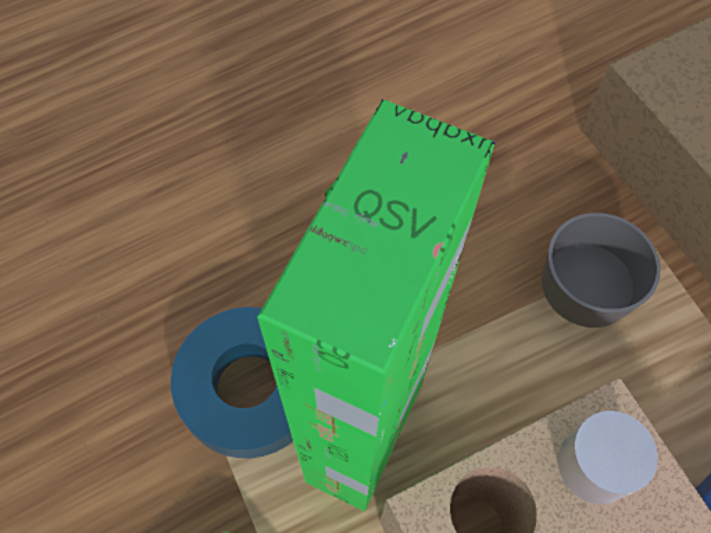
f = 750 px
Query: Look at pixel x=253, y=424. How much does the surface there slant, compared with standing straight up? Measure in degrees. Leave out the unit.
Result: 90
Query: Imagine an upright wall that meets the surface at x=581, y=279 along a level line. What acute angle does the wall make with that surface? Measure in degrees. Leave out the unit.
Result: 90
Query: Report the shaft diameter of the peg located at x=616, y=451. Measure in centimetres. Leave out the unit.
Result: 3.0
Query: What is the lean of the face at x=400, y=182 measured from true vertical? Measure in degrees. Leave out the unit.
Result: 90
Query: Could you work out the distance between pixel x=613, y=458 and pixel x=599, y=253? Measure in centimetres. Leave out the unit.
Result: 16.1
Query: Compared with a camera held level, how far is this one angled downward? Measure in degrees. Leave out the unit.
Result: 64
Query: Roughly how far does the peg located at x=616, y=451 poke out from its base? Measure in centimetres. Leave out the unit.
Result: 2.5
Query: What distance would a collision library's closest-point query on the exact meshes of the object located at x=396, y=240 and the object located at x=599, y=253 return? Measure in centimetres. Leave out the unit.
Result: 7.9
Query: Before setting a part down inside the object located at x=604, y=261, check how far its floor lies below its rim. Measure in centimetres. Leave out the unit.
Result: 2.6
